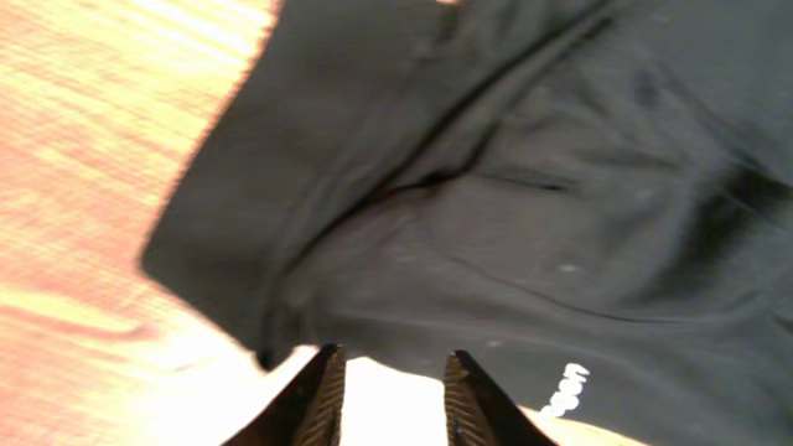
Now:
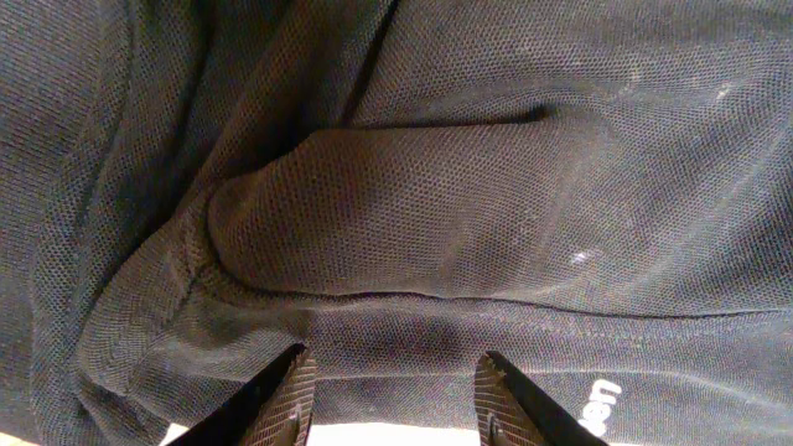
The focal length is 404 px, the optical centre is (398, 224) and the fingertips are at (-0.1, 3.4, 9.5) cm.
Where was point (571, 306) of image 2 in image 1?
[560, 300]
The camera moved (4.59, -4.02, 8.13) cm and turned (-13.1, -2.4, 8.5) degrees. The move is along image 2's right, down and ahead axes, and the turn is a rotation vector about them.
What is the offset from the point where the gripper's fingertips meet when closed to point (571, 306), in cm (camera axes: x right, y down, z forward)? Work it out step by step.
In image 1: (560, 300)
Lens distortion: small
Corrected for the turn = (560, 300) rotated by (13.1, 2.4, -8.5) degrees = (581, 181)
Parallax in y = 181 - 306 = -125 px
Pixels from centre = 181 - 224 = -43 px
Depth = (focal length * move down - pixels from centre * move ahead) / parallax = (404 * (-4.02) - (-43) * 8.13) / (-125) = (-1624.08 - (-349.59)) / (-125) = -1274.49 / (-125) = 10.2 cm
Right of the camera = (x - centre x) * depth / focal length = (571 - 398) * 10.2 / 404 = 4.4 cm
Down from the camera = (y - centre y) * depth / focal length = (306 - 224) * 10.2 / 404 = 2.1 cm
Offset = (right, down, depth) - fingertips = (4.4, 2.1, 10.2) - (-0.1, 3.4, 9.5) = (4.5, -1.3, 0.7) cm
Between the fingers? maybe
